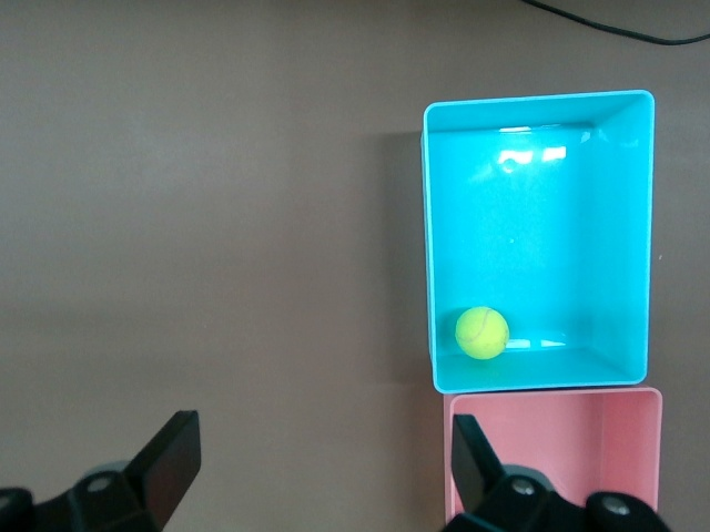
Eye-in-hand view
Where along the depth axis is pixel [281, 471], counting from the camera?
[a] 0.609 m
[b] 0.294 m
[a] 0.609 m
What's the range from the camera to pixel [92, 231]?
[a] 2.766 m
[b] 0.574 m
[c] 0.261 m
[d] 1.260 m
[b] 0.574 m
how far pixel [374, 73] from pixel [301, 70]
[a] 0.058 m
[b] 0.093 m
[b] 0.093 m
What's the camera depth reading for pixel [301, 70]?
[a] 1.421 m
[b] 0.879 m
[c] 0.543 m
[c] 0.543 m
